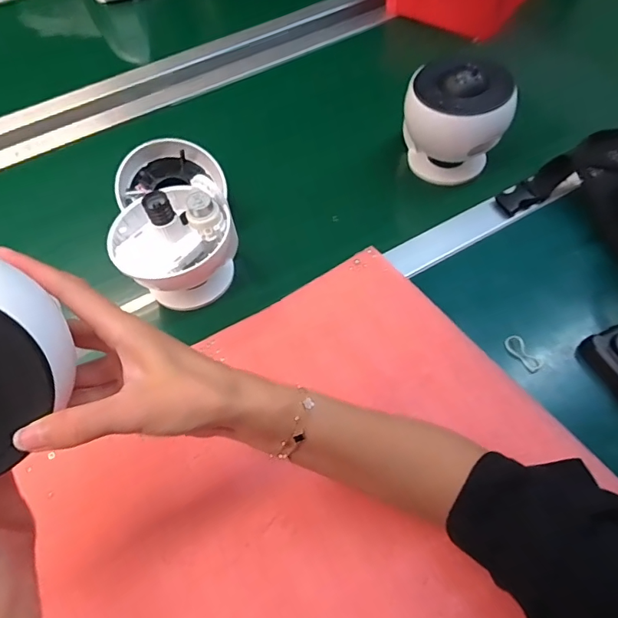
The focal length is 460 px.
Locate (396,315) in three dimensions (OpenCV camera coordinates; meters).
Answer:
(0.085, 0.006, 0.440)

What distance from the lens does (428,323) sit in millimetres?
434

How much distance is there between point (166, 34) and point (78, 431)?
1277 mm

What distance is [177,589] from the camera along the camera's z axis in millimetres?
338

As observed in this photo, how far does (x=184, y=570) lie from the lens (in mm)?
343

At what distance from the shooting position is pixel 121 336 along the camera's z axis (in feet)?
0.798

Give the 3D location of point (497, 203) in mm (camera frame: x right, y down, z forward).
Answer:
(216, -121, 524)

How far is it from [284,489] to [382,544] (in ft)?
0.278

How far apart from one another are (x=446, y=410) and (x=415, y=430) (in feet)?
0.385

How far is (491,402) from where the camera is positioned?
1.285ft

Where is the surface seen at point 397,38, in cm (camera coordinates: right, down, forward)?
(15.6, -47.6, 80.4)

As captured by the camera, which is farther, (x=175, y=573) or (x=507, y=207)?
(x=507, y=207)

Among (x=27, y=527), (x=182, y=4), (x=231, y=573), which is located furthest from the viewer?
(x=182, y=4)

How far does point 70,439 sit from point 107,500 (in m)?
0.189

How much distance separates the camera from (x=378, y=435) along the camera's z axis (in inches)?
11.08

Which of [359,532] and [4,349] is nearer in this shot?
[4,349]

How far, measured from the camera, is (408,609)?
32.2 cm

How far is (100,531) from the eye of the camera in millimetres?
357

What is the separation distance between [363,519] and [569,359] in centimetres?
23.9

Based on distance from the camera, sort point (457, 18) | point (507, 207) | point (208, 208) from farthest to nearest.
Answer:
point (457, 18) → point (507, 207) → point (208, 208)

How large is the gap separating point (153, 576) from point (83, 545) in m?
0.061

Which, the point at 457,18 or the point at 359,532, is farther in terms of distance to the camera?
the point at 457,18

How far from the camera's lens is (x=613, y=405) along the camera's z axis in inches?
15.69
